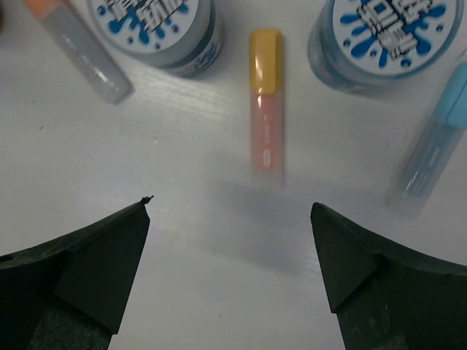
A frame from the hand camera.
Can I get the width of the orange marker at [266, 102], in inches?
roughly 1 in
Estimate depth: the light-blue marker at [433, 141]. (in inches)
8 in.
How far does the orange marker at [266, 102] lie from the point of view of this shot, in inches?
Estimated at 8 in.
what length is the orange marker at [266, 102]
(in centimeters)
About 11 cm, I think.
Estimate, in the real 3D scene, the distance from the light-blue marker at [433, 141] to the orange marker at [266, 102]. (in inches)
~5 in
